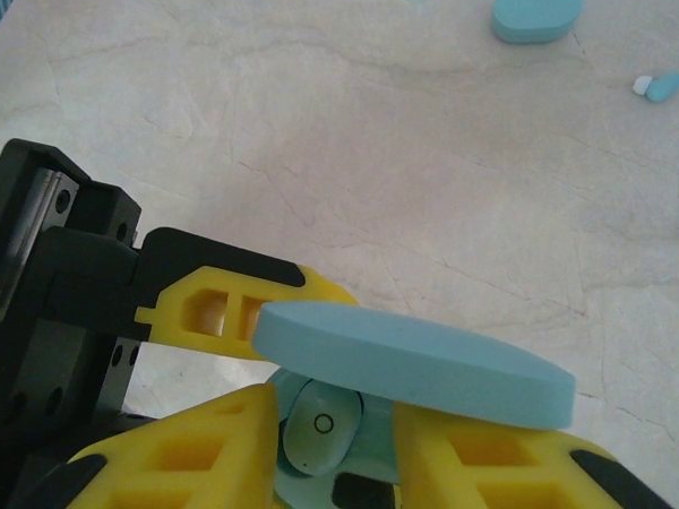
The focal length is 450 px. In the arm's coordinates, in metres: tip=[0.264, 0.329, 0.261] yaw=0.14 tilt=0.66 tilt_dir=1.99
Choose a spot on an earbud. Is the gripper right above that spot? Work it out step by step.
Earbud: pixel (319, 424)
Going straight down, the gripper lands at: (337, 403)
Error right in the picture ≈ -0.005 m
Error up in the picture ≈ -0.004 m
Picture right, in the arm's axes = (cos(yaw), sin(yaw)) = (cos(0.14), sin(0.14)) = (0.990, 0.140)
Picture up, in the arm's axes = (-sin(yaw), cos(yaw)) = (-0.140, 0.990)
Move = error right * picture right + error up * picture up = -0.005 * (0.990, 0.140) + (-0.004) * (-0.140, 0.990) = (-0.004, -0.005) m
Target = tip + move = (0.264, 0.329) + (-0.004, -0.005) = (0.260, 0.324) m
Length of the move = sqrt((-0.004)^2 + (-0.005)^2) = 0.006 m
Lined up (within 0.02 m)? 0.006 < 0.02, so yes
